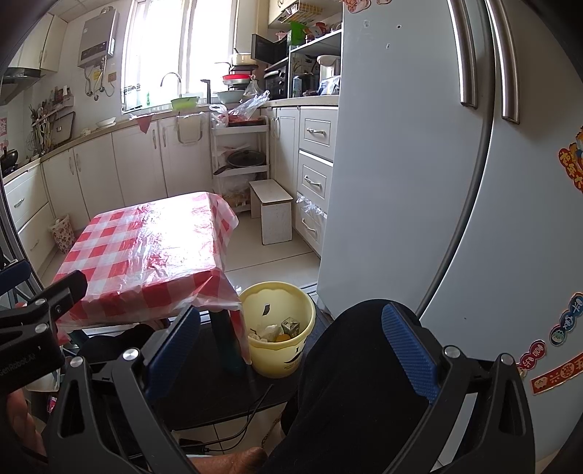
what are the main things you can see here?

a table with a checked cloth, a big grey fridge, a yellow tub, a small stool, white cabinets and a cluttered counter by a window.

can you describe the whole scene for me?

it's a bright kitchen with white cabinets along the walls and a window above the counter. a table with a red and white checked cloth is on the left, a large grey fridge is on the right, and a yellow tub sits on the floor between them. black gripper parts show along the bottom and left edges.

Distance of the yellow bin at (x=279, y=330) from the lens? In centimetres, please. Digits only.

69.9

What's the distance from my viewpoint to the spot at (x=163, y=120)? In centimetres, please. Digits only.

118.6

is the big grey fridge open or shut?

it's shut

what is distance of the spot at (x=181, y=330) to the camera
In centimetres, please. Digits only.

9.1

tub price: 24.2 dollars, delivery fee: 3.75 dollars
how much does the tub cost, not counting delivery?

24.2 dollars

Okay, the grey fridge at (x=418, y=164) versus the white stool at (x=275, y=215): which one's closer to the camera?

grey fridge

